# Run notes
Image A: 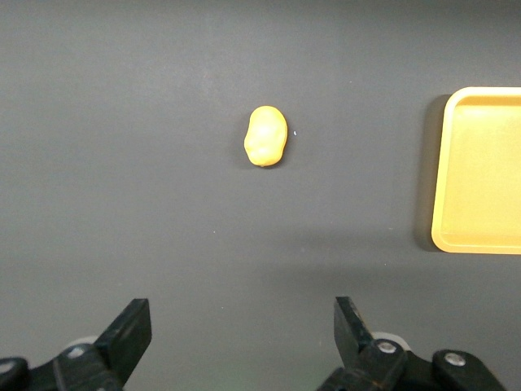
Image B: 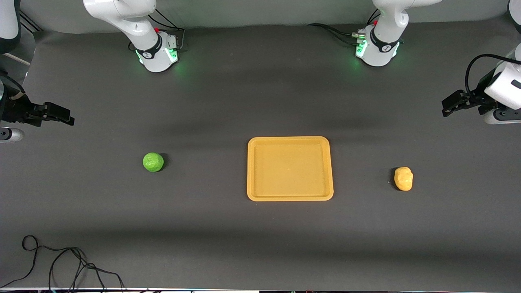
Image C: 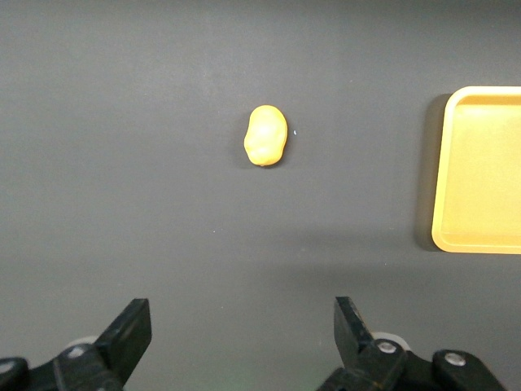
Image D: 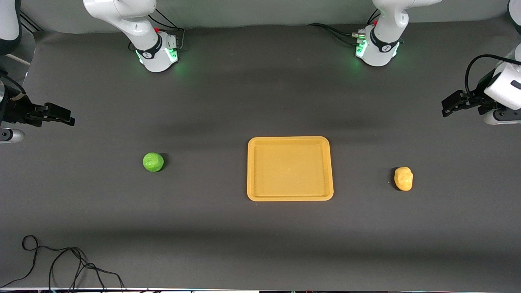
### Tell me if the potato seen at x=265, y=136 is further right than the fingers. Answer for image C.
Yes.

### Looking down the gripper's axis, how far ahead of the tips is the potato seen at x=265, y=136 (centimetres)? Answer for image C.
33

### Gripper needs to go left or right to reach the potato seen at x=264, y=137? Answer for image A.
right

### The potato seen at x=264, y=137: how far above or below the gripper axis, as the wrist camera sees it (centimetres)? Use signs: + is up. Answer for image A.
+13

